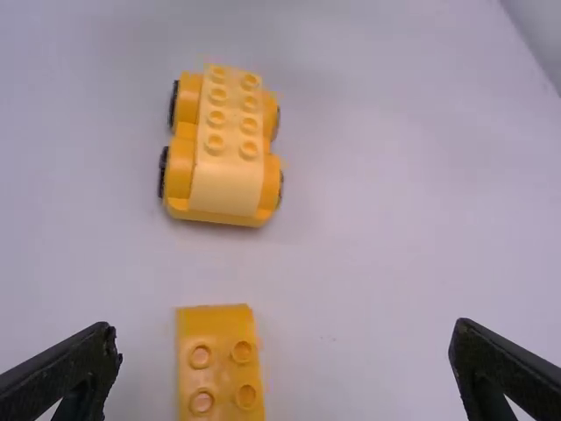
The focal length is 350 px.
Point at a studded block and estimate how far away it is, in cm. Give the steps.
Position in the image: (220, 363)
Edge pixels: (178, 365), (260, 362)
Apparent size = sqrt((260 - 178)^2 + (365 - 362)^2) = 82 px
Real size ≈ 3.2 cm
Depth = focal length * real size / apparent size = 350 * 3.2 / 82 = 13.7 cm
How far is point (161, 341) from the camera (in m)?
0.149
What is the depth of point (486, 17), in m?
0.462
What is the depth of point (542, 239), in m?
0.271
